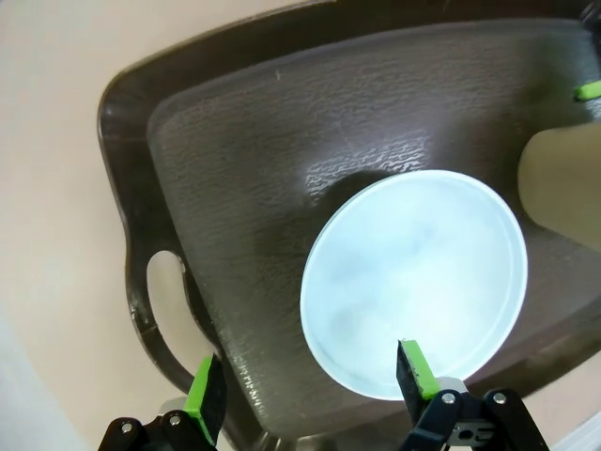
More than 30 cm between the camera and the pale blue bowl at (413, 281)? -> no
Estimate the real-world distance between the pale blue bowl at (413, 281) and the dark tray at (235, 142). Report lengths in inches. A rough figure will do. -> about 5 in
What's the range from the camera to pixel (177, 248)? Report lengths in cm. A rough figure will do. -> about 19 cm
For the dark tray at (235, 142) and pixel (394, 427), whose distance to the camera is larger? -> pixel (394, 427)
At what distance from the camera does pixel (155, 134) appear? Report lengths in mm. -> about 173 mm
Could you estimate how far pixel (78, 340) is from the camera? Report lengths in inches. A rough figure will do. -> about 8 in
